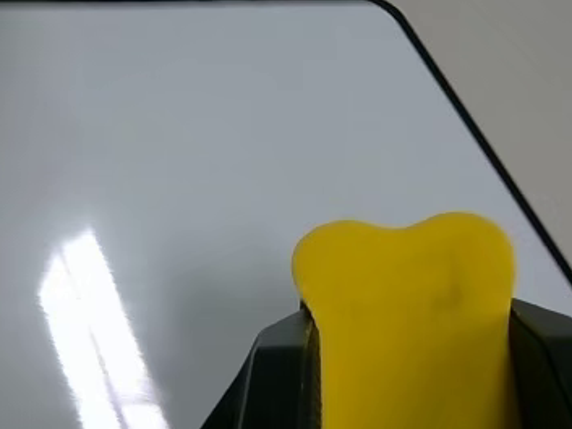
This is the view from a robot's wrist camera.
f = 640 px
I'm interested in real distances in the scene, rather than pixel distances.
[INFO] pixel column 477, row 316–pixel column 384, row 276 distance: 0.015 metres
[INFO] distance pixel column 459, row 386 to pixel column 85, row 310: 0.080 metres
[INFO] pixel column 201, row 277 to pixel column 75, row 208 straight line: 0.031 metres
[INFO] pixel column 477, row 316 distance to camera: 0.089 metres
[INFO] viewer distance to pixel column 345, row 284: 0.093 metres
